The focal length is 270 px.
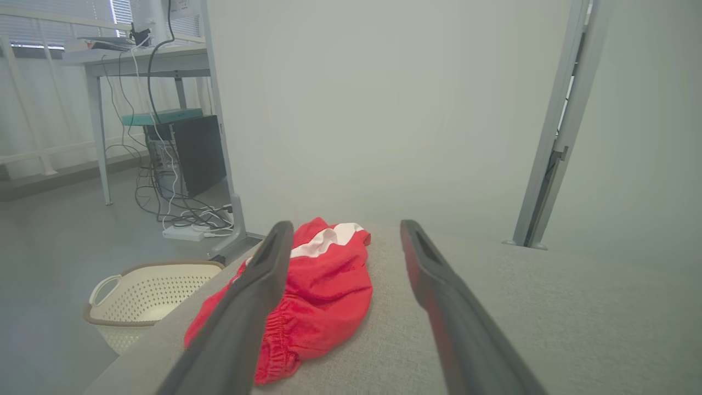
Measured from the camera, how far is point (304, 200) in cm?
93.7

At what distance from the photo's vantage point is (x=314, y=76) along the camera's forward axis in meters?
0.762

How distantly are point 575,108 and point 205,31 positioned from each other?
1054mm

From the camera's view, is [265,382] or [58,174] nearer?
[265,382]

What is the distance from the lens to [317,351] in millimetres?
246

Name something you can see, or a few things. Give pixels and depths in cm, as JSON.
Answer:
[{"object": "garment", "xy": [324, 296], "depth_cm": 29.2}]

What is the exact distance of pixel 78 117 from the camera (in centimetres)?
198.2

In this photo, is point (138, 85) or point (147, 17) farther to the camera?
point (138, 85)

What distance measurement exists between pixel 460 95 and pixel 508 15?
0.594ft

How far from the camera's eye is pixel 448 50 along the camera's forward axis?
2.042 feet

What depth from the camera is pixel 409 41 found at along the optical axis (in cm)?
64.4

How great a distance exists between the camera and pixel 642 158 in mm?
567

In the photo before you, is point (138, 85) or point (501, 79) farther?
point (138, 85)

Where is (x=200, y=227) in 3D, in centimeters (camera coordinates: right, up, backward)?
(-73.1, -8.3, -128.7)

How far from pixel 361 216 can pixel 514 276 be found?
1.764 feet

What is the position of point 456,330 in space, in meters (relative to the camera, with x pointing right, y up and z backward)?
(0.025, -0.029, -0.064)

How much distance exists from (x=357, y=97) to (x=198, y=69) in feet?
2.204

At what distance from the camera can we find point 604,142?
58.6 centimetres
